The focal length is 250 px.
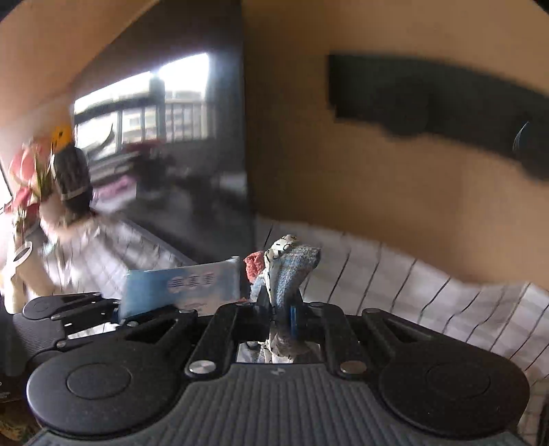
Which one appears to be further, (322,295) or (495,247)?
(322,295)

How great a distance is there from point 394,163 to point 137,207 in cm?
45.5

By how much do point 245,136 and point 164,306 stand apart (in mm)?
166

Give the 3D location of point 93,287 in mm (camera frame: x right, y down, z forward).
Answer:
(-410, 126, 455)

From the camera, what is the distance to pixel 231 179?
252 mm

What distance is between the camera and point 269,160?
378 mm

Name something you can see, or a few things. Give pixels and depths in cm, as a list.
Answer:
- dark screen (172,144): 29.4 cm
- wall (360,164): 29.6 cm

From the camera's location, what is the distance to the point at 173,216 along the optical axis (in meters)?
0.368

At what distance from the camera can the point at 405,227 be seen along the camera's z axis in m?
0.297

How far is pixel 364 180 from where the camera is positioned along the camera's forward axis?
11.96 inches

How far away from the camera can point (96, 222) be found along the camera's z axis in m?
0.716

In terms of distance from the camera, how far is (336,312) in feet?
0.287

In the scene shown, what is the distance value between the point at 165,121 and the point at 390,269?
0.348 m

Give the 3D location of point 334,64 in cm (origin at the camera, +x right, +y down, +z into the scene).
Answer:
(6.4, -18.4, 23.5)

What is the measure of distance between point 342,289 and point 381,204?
132 millimetres

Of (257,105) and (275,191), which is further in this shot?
(275,191)

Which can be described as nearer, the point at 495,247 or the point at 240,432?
the point at 240,432

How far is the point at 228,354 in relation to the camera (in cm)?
6.0
